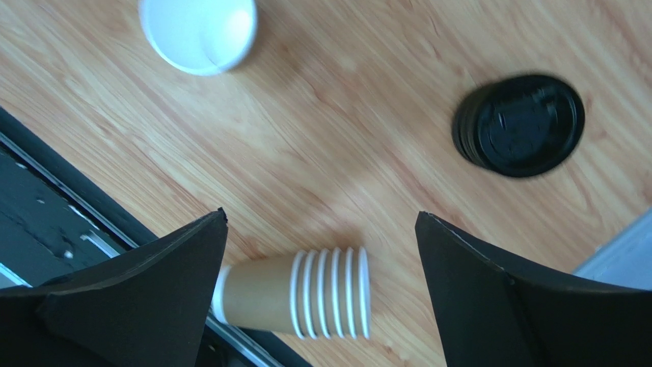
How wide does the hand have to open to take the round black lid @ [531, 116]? About 8.6 cm across.
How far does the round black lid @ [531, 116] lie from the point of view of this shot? Roughly 28.8 cm from the viewpoint.
